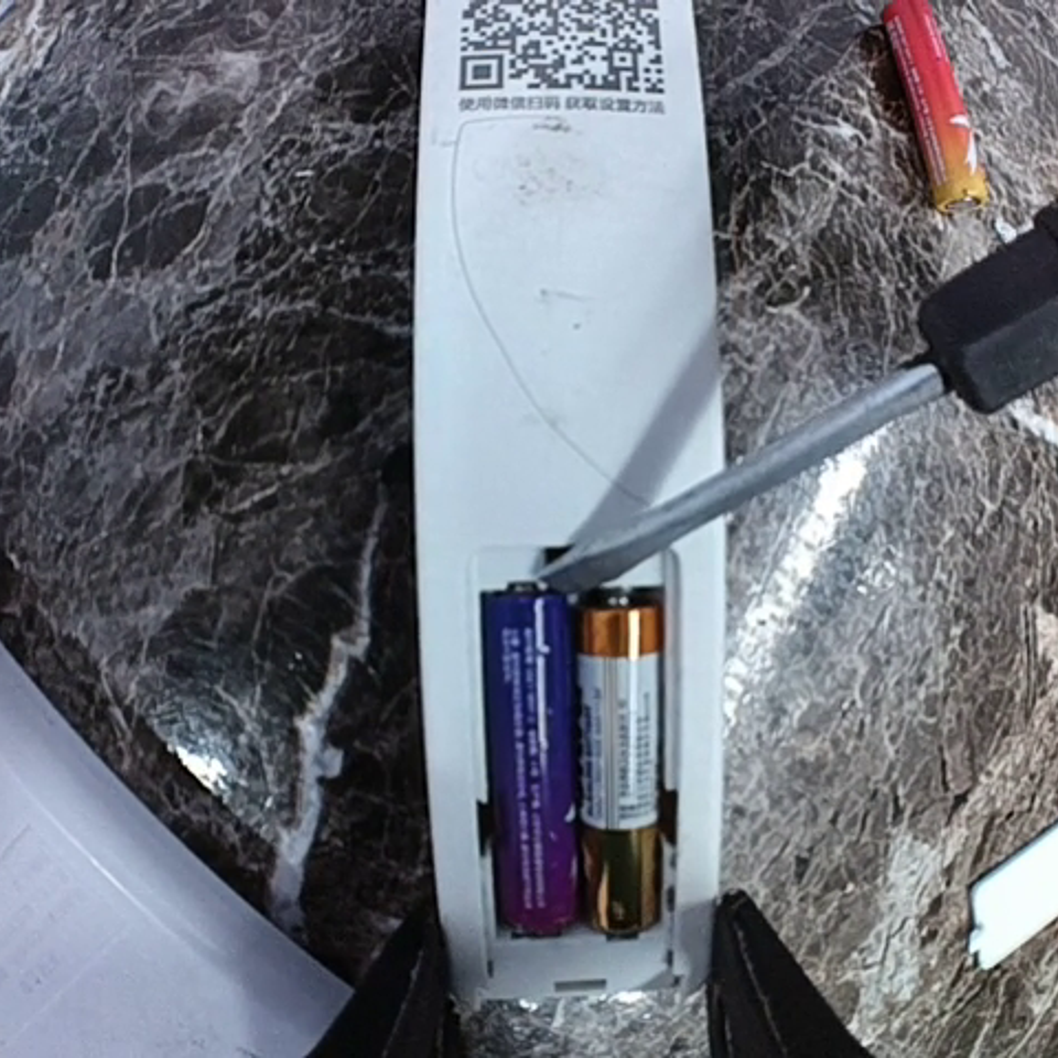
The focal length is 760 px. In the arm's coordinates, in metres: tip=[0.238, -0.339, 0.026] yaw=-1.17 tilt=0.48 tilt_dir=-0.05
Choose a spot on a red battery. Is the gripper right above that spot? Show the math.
Red battery: pixel (944, 137)
Spot straight below the gripper: (583, 932)
Gap right in the picture ≈ 0.068 m
Gap up in the picture ≈ 0.122 m
Picture right, in the arm's axes = (cos(yaw), sin(yaw)) = (cos(-1.17), sin(-1.17)) = (0.390, -0.921)
Picture up, in the arm's axes = (-sin(yaw), cos(yaw)) = (0.921, 0.390)
Move = gap right · picture right + gap up · picture up = 0.068 · (0.390, -0.921) + 0.122 · (0.921, 0.390) = (0.139, -0.015) m
Goal = tip + move = (0.238, -0.339) + (0.139, -0.015) = (0.377, -0.354) m
Distance to move = √(0.139² + (-0.015)²) = 0.140 m
Lined up (within 0.02 m)? 0.140 ≥ 0.02, so no
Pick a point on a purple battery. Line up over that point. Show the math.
Purple battery: pixel (527, 629)
Spot straight below the gripper: (583, 932)
Gap right in the picture ≈ -0.008 m
Gap up in the picture ≈ 0.043 m
Picture right, in the arm's axes = (cos(yaw), sin(yaw)) = (cos(-1.17), sin(-1.17)) = (0.390, -0.921)
Picture up, in the arm's axes = (-sin(yaw), cos(yaw)) = (0.921, 0.390)
Move = gap right · picture right + gap up · picture up = -0.008 · (0.390, -0.921) + 0.043 · (0.921, 0.390) = (0.036, 0.024) m
Goal = tip + move = (0.238, -0.339) + (0.036, 0.024) = (0.274, -0.315) m
Distance to move = √(0.036² + 0.024²) = 0.043 m
Lined up already (within 0.02 m)? 0.043 ≥ 0.02, so no
